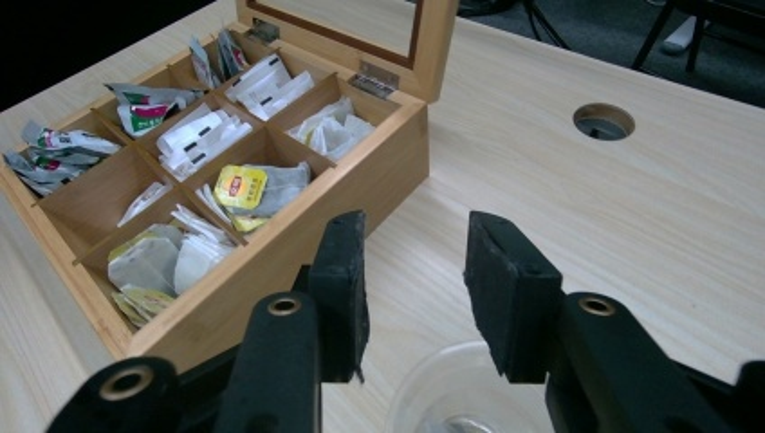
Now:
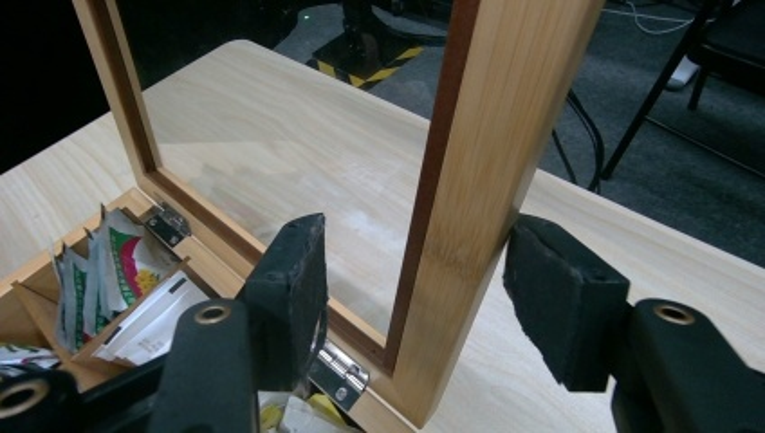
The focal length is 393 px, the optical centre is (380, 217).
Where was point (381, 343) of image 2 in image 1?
[407, 55]
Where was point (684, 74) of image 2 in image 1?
[684, 39]
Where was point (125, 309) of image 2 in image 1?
[240, 70]
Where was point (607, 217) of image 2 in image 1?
[568, 60]
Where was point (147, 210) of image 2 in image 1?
[246, 30]
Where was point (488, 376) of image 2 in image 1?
[475, 140]
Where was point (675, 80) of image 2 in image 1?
[673, 43]
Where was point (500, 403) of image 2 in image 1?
[483, 152]
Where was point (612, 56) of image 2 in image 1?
[617, 26]
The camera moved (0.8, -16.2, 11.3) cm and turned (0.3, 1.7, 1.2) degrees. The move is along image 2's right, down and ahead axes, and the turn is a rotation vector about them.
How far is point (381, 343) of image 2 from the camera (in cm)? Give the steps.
In image 1: (407, 55)
Lens distortion: small
Without the rotation = (407, 55) rotated by (-0.3, -1.7, -1.2) degrees = (392, 57)
Parallax in y = 57 - 343 = -286 px
Pixels from centre = 57 - 217 = -160 px
Depth = (focal length * move down - pixels from centre * move ahead) / parallax = (393 * (-16.2) - (-160) * 11.3) / (-286) = (-6366.6 - (-1808)) / (-286) = -4558.6 / (-286) = 15.9 cm
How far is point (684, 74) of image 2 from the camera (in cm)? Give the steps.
In image 1: (684, 39)
Lens distortion: small
Without the rotation = (684, 39) rotated by (-0.3, -1.7, -1.2) degrees = (661, 39)
Parallax in y = 39 - 74 = -35 px
Pixels from centre = 39 - 217 = -178 px
Depth = (focal length * move down - pixels from centre * move ahead) / parallax = (393 * (-16.2) - (-178) * 11.3) / (-35) = (-6366.6 - (-2011.4)) / (-35) = -4355.2 / (-35) = 124.4 cm
